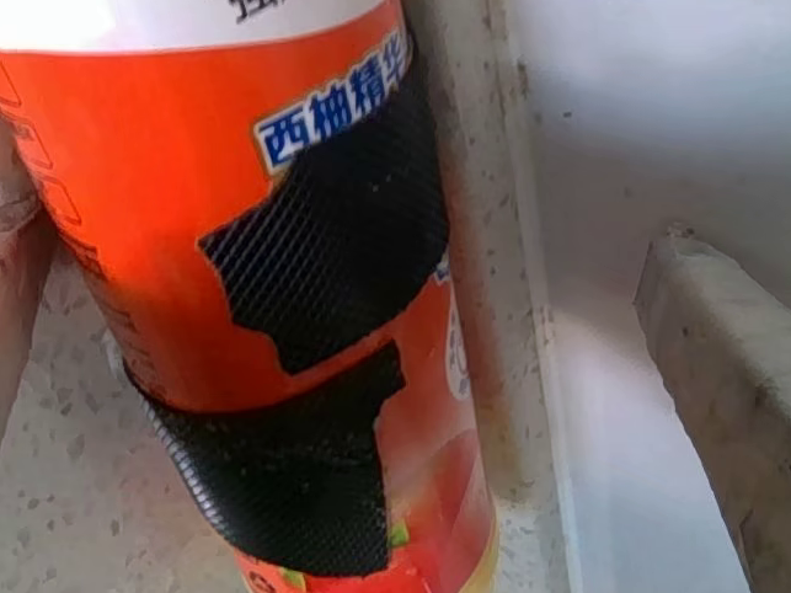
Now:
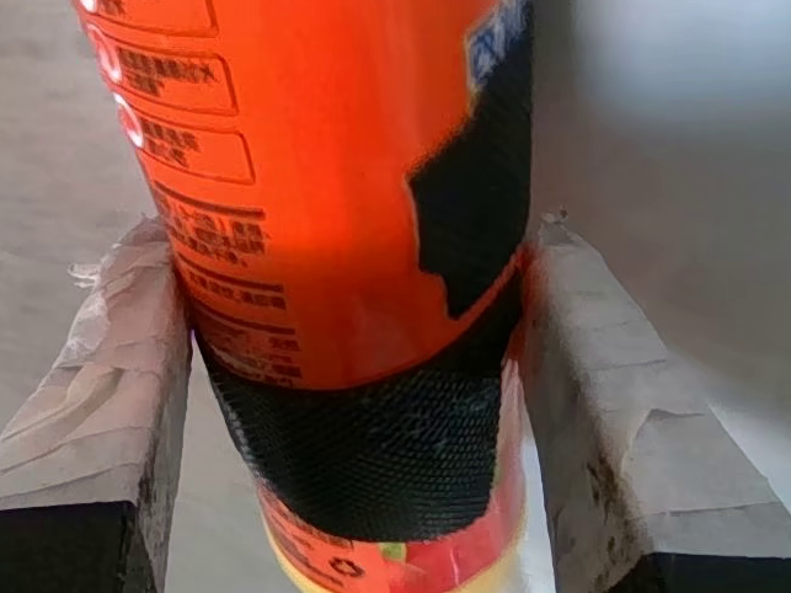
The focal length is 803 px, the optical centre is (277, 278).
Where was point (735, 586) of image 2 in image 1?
on the gripper
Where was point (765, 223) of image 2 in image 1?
out of view
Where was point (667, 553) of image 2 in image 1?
on the gripper
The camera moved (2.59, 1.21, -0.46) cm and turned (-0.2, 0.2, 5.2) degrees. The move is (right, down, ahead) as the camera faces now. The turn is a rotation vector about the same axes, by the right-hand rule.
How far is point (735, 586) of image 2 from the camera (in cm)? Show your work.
In image 1: it moves with the camera, so can't triangulate
Estimated depth ≈ 7.6 cm
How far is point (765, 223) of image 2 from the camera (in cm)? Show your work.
In image 1: out of view, so can't triangulate
Estimated depth ≈ 12.4 cm
